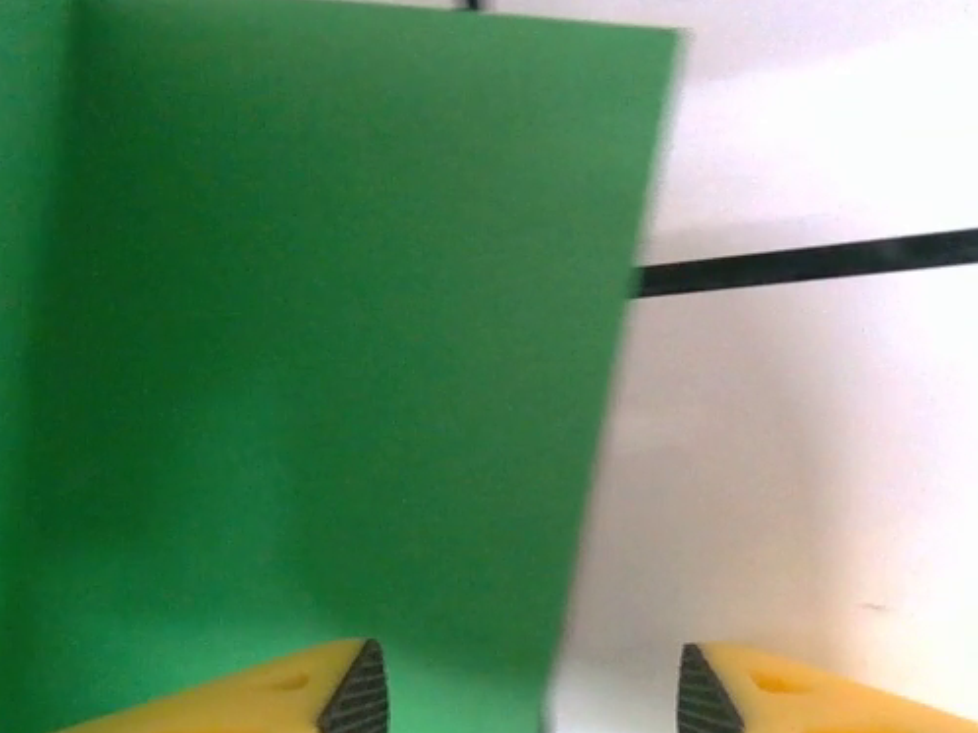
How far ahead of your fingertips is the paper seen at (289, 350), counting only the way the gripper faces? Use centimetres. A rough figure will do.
3cm

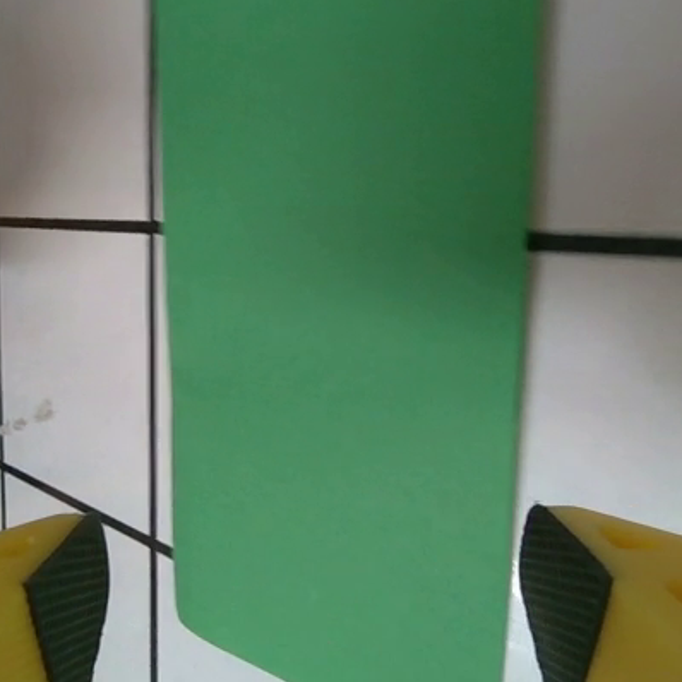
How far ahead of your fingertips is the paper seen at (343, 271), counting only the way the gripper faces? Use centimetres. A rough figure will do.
8cm

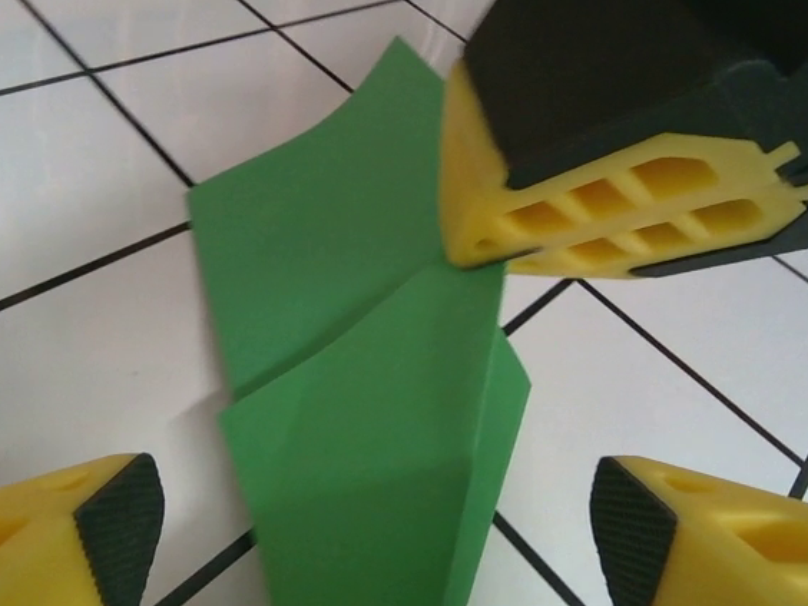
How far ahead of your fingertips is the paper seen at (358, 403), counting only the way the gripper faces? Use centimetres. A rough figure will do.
3cm

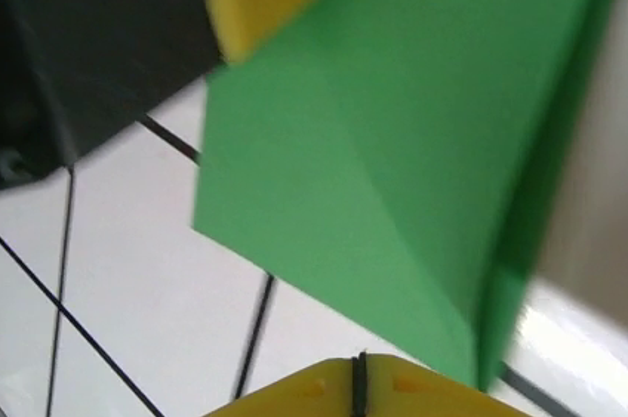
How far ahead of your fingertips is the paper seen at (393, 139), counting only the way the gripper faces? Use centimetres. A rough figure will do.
5cm

